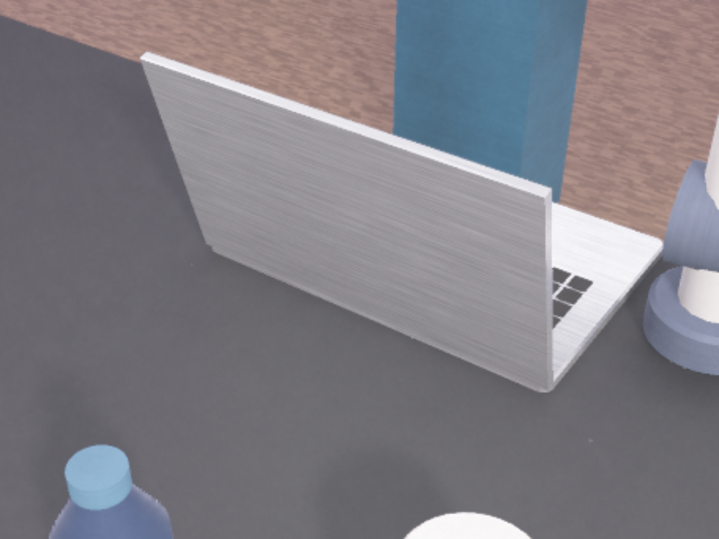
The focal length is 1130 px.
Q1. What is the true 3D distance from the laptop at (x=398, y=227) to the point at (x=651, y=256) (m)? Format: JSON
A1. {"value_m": 0.265}

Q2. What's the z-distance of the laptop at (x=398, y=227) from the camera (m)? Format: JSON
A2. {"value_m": 0.760}

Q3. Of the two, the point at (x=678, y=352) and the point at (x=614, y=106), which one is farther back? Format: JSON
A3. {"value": "point at (x=614, y=106)"}

